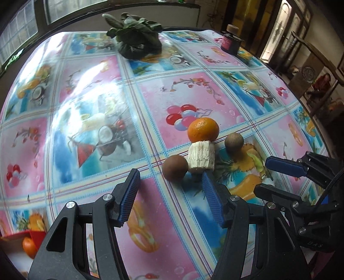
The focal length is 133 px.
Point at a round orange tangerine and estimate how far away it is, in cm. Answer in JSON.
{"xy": [203, 129], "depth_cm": 12.6}
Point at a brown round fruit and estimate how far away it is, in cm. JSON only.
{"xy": [175, 169], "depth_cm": 11.3}
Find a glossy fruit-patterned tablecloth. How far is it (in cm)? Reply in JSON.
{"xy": [90, 107], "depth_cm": 16.6}
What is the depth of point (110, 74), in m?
0.21
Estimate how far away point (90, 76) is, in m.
0.20
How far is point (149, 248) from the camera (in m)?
0.09
